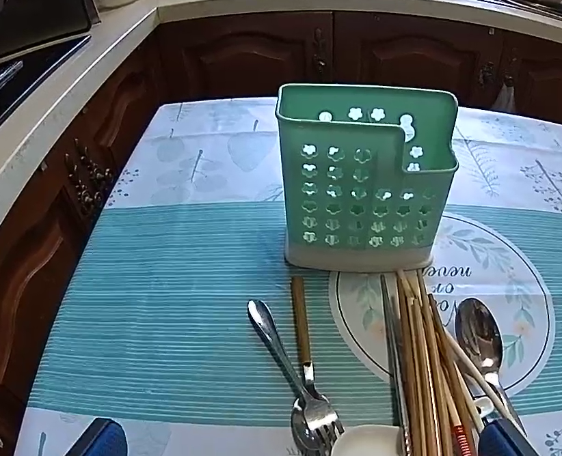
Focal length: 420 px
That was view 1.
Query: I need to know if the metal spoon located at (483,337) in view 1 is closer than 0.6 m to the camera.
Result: yes
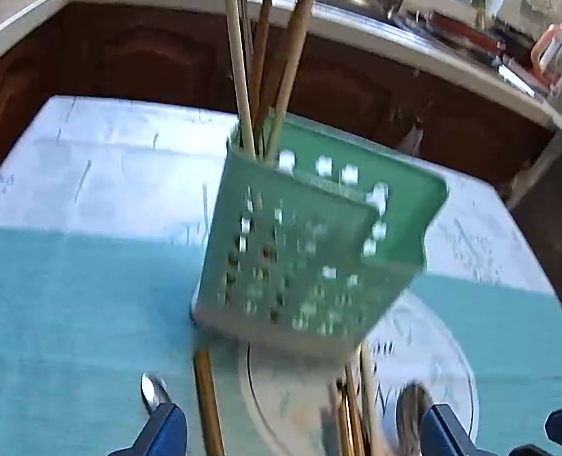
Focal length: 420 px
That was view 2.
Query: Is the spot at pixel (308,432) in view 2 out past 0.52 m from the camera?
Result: no
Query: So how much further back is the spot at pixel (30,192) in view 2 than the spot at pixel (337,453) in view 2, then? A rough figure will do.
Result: 0.09 m, approximately.
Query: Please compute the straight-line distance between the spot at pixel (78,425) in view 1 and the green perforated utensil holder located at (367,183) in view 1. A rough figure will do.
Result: About 0.27 m.
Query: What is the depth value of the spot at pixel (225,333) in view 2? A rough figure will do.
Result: It's roughly 0.29 m from the lens.
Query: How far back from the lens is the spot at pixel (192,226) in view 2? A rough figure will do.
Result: About 0.36 m.
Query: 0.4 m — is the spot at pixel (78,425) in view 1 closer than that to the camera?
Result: yes
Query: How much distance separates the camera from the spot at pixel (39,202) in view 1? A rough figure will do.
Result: About 0.44 m.
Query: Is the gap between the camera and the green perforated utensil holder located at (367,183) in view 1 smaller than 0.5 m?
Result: yes
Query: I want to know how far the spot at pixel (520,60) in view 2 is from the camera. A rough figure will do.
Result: It's about 1.11 m away.
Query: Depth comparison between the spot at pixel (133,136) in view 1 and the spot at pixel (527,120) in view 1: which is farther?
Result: The spot at pixel (133,136) in view 1 is further.
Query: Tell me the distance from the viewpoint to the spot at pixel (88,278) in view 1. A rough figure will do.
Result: Depth: 0.36 m.
